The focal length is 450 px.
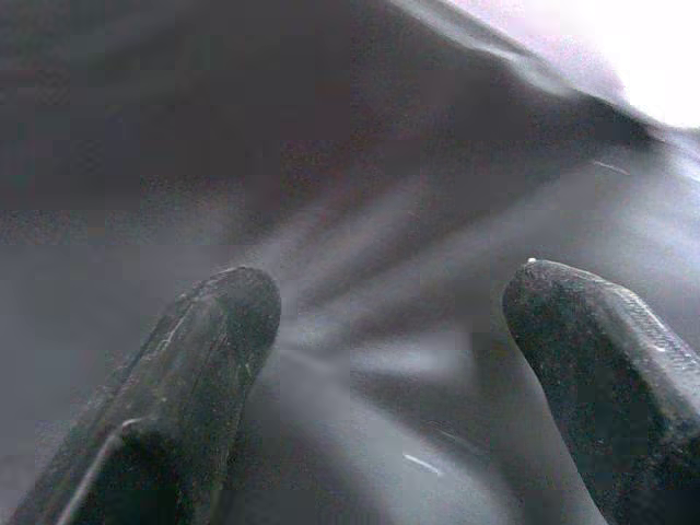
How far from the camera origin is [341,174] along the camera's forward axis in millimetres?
130

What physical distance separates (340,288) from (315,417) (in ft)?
0.107

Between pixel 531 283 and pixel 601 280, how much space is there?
0.014 m

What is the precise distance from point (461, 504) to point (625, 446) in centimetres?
3.6

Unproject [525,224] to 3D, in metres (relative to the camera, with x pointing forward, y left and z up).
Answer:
(0.125, -0.048, 0.010)

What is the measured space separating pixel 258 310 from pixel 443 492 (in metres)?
0.051

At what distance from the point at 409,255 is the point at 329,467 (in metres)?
0.056

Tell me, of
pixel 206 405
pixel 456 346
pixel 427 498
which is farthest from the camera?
pixel 456 346

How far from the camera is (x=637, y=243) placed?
0.122 metres

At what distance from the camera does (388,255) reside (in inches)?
4.70

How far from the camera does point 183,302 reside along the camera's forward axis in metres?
0.072

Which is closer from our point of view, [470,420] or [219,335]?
[219,335]

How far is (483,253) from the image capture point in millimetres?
121

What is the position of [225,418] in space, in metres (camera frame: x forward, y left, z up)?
(0.072, 0.021, -0.026)

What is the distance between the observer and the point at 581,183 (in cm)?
13.4

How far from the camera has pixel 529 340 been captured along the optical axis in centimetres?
8.8

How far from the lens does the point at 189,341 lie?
66 millimetres

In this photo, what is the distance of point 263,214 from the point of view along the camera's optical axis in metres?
0.122

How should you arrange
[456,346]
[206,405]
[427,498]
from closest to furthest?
[206,405] → [427,498] → [456,346]

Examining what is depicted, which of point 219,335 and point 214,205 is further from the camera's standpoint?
point 214,205

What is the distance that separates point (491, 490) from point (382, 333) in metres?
0.041

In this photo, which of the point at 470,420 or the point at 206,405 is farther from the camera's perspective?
the point at 470,420

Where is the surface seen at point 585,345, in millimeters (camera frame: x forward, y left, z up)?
(72, -38, -14)
